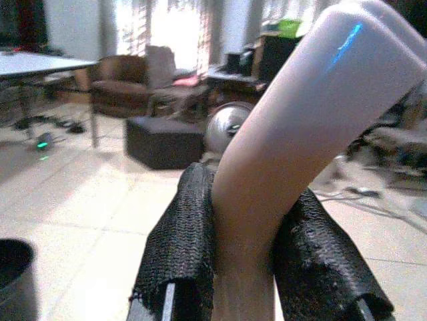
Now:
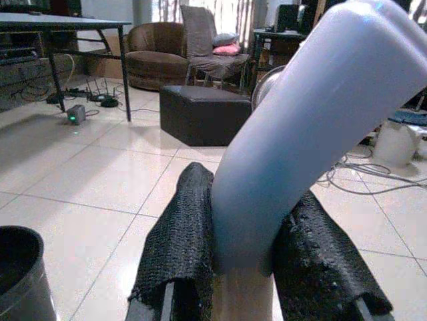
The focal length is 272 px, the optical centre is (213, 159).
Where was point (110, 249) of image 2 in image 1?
[81, 259]
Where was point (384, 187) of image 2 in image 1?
hidden
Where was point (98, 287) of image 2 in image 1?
[72, 288]
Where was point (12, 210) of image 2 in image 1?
out of view
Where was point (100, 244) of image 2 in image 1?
[72, 255]
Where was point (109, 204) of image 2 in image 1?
[79, 222]
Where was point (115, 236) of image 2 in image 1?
[85, 248]
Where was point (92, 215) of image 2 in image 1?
[64, 231]
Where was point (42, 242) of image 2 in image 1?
[32, 249]
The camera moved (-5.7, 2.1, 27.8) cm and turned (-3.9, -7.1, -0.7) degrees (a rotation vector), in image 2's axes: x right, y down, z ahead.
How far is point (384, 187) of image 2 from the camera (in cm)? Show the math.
Same point in image 1: hidden, so can't triangulate
Depth ~ 131.9 cm
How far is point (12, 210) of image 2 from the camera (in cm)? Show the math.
Same point in image 1: out of view, so can't triangulate
Depth ~ 102.7 cm
